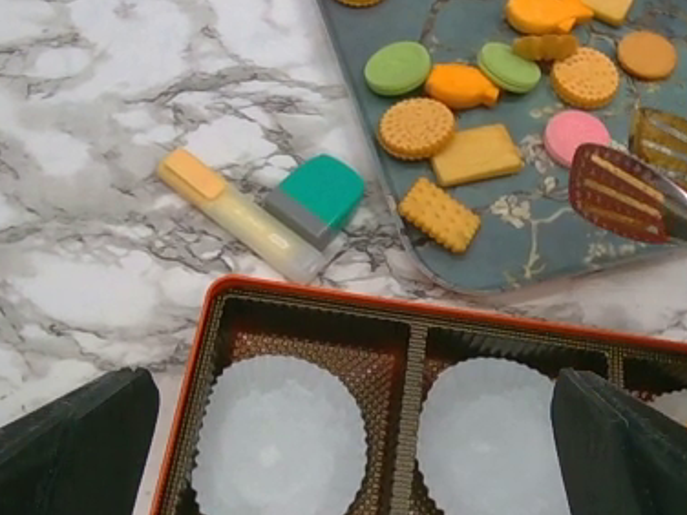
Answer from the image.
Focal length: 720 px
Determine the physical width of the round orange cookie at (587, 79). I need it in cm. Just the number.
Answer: 4.3
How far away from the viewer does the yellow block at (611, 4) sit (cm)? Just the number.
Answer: 52.6
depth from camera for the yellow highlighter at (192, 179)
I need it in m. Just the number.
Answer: 0.424
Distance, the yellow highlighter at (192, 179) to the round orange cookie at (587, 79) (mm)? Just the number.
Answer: 272
